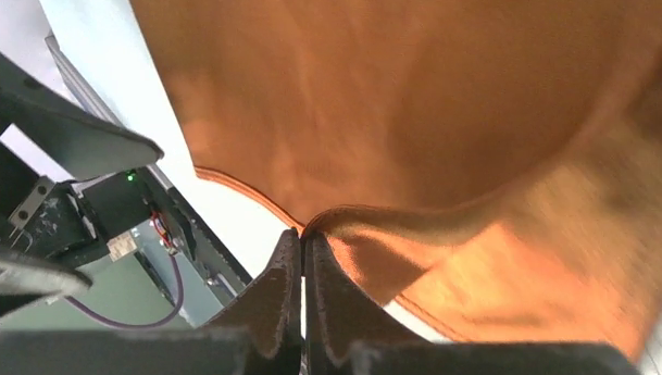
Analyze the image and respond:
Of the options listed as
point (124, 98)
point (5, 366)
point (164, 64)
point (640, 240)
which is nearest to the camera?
point (5, 366)

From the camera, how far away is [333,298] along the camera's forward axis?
0.299 ft

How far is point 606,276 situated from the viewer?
0.111 meters

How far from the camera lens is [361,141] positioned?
0.161 metres

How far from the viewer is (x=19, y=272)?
0.195 metres

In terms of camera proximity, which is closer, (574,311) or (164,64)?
(574,311)

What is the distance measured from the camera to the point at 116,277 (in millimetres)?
876

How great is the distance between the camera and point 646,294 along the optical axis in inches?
4.17

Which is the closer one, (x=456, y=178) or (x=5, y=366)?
(x=5, y=366)

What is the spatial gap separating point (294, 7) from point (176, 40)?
0.321ft

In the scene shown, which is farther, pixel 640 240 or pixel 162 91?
pixel 162 91

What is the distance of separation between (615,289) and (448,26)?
0.239 ft

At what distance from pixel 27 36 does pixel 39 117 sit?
49.3 centimetres

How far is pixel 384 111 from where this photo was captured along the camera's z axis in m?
0.145

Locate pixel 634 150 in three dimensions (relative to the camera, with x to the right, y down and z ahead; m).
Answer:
(0.059, -0.007, 0.093)

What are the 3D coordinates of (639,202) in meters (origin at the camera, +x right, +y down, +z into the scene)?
(0.062, 0.003, 0.097)

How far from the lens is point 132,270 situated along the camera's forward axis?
0.894 meters

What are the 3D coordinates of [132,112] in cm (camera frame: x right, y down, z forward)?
(-18.6, -7.0, 42.8)

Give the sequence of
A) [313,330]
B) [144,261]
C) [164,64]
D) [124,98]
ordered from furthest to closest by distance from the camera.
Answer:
[144,261] > [124,98] > [164,64] > [313,330]

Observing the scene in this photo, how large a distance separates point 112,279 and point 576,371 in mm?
959

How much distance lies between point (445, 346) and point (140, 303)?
962 mm

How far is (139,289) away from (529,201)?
0.907 m

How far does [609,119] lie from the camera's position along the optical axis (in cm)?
9.4
